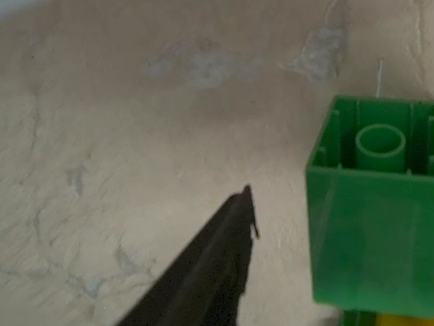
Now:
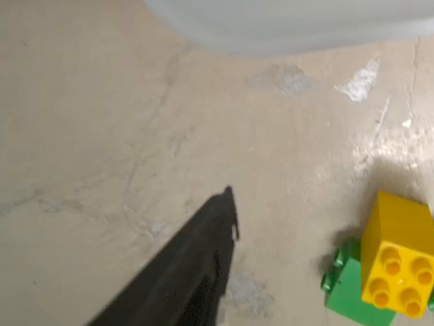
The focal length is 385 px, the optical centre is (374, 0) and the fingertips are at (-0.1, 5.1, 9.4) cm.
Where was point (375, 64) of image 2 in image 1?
[341, 15]
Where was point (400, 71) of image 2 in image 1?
[391, 21]
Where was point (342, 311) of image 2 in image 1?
out of view
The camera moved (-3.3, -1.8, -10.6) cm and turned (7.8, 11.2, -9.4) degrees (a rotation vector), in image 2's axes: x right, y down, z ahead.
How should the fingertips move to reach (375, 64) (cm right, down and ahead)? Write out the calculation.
In image 1: (341, 15)
Lens distortion: small
With the camera's turn undone = (341, 15) rotated by (-7.8, -11.2, 9.4) degrees = (255, 57)
Disparity in x = 255 - 375 = -120 px
Pixels from centre = 255 - 374 = -119 px
Depth = (focal length × move right - pixels from centre × move ahead) / disparity = (385 × (-3.3) - (-119) × (-10.6)) / (-120) = (-1270.5 - 1261.4) / (-120) = -2531.9 / (-120) = 21.1 cm
Right of the camera ≈ 0.1 cm
Down from the camera ≈ 3.3 cm
Offset = (right, down, depth) - fingertips = (0.1, 3.3, 21.1) - (-0.1, 5.1, 9.4) = (0.2, -1.8, 11.7) cm
Between the fingers? no
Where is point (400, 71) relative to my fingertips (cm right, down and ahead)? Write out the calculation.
In image 1: (391, 21)
Lens distortion: small
With the camera's turn undone = (391, 21) rotated by (-7.8, -11.2, 9.4) degrees = (307, 71)
Disparity in x = 307 - 400 = -93 px
Pixels from centre = 307 - 374 = -67 px
Depth = (focal length × move right - pixels from centre × move ahead) / disparity = (385 × (-3.3) - (-67) × (-10.6)) / (-93) = (-1270.5 - 710.2) / (-93) = -1980.7 / (-93) = 21.3 cm
Right of the camera ≈ 1.5 cm
Down from the camera ≈ 3.7 cm
Offset = (right, down, depth) - fingertips = (1.5, 3.7, 21.3) - (-0.1, 5.1, 9.4) = (1.6, -1.4, 11.9) cm
Between the fingers? no
